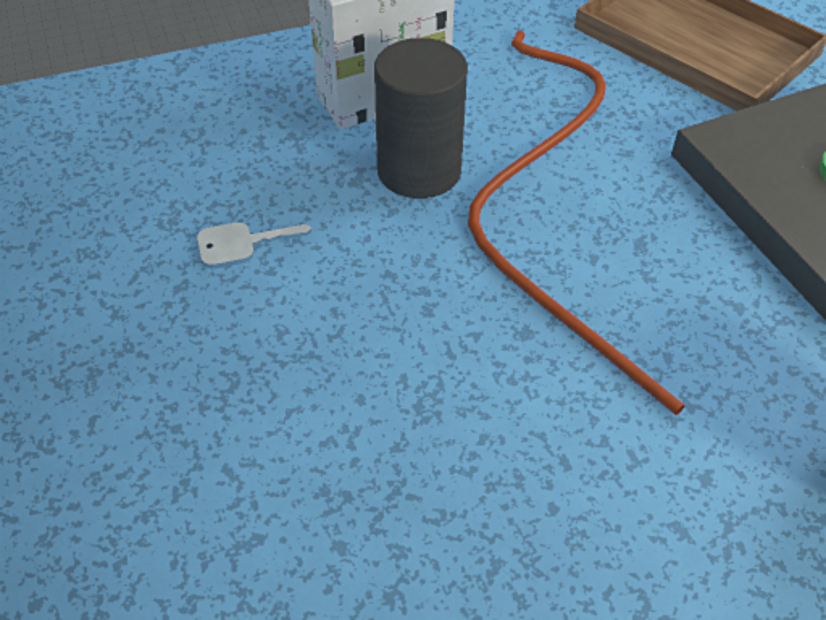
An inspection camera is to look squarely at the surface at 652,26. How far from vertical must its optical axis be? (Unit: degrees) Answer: ~0 degrees
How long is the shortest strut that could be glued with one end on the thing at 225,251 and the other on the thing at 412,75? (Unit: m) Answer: ~0.053 m
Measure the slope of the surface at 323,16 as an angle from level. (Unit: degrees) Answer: ~90 degrees
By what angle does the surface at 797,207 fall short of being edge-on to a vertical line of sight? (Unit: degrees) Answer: ~90 degrees
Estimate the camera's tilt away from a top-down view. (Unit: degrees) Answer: ~40 degrees
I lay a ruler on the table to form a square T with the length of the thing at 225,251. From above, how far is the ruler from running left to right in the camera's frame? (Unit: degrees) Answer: ~74 degrees
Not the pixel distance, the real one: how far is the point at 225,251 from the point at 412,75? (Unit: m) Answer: ~0.135 m
